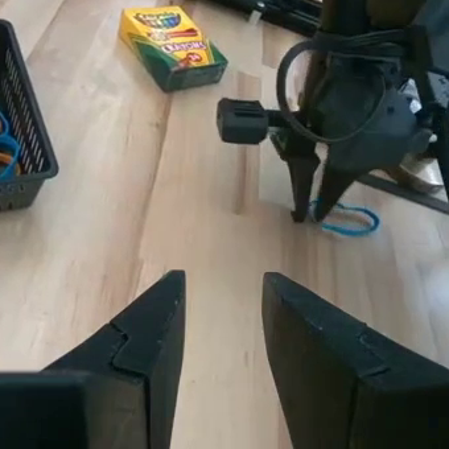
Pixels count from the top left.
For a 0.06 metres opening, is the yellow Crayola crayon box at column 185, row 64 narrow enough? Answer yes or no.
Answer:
No
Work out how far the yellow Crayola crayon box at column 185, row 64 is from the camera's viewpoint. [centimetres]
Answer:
41.1
